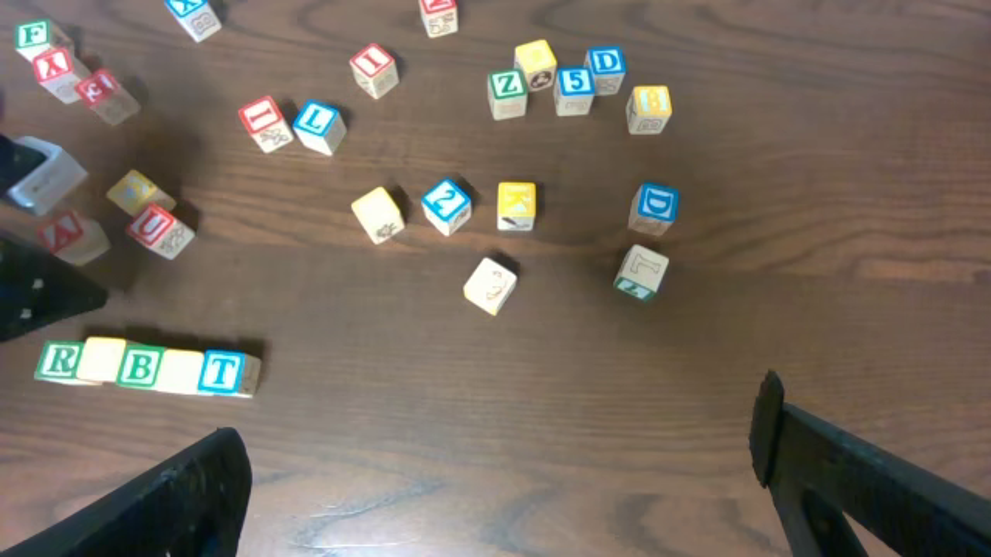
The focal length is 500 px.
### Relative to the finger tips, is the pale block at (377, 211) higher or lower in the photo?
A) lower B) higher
B) higher

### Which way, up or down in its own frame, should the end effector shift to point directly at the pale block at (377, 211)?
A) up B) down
B) down

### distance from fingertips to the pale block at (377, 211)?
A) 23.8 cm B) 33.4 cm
B) 33.4 cm

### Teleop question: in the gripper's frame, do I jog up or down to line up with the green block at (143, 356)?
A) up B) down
B) down

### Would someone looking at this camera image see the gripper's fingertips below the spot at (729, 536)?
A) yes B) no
B) no

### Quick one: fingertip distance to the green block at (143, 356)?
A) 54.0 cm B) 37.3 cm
B) 37.3 cm

